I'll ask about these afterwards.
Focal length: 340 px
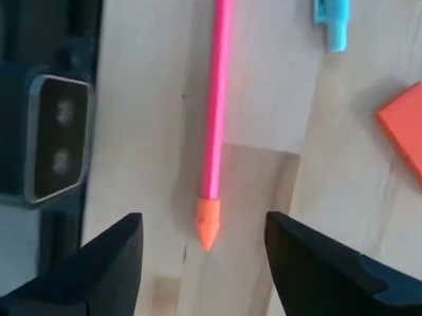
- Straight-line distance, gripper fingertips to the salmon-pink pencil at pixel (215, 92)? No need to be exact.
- 64 mm.
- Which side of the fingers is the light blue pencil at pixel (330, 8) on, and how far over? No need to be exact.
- 51 mm to the right.
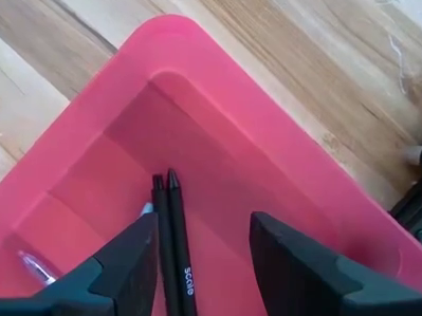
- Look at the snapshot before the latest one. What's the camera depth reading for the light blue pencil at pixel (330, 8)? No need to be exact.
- 137 mm.
